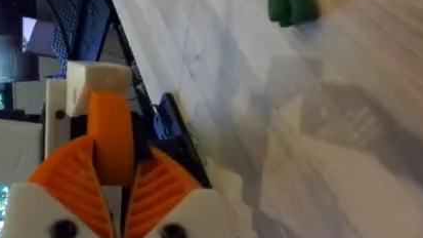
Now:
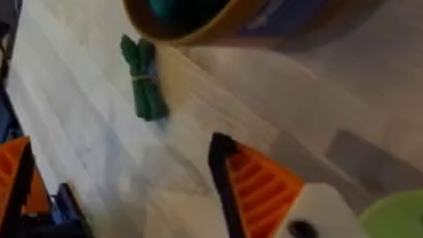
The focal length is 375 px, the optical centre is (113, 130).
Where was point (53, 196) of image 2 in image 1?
[155, 106]
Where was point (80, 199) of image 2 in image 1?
[185, 113]
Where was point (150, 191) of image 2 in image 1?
[275, 117]
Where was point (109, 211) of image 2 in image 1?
[218, 132]
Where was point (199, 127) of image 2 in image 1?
[366, 39]
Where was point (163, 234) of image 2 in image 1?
[288, 171]
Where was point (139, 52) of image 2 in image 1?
out of view
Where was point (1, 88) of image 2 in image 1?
out of view
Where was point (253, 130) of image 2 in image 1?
out of view
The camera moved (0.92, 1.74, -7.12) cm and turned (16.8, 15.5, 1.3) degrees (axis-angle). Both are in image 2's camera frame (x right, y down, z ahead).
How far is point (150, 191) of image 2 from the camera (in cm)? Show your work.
Match in image 1: (275, 117)
Lens distortion: small
Corrected for the turn = (275, 117) rotated by (-16.8, -15.5, -1.3) degrees = (168, 224)
Parallax in y = 224 - 191 = 33 px
Pixels from centre = 224 - 130 = 94 px
Depth = (focal length * move down - pixels from centre * move ahead) / parallax = (375 * 1.74 - 94 * (-7.12)) / 33 = (652.5 - (-669.28)) / 33 = 1321.78 / 33 = 40.1 cm
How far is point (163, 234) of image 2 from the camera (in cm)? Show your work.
Match in image 1: (288, 171)
Lens distortion: small
Corrected for the turn = (288, 171) rotated by (-16.8, -15.5, -1.3) degrees = (186, 278)
Parallax in y = 278 - 234 = 44 px
Pixels from centre = 278 - 130 = 148 px
Depth = (focal length * move down - pixels from centre * move ahead) / parallax = (375 * 1.74 - 148 * (-7.12)) / 44 = (652.5 - (-1053.76)) / 44 = 1706.26 / 44 = 38.8 cm
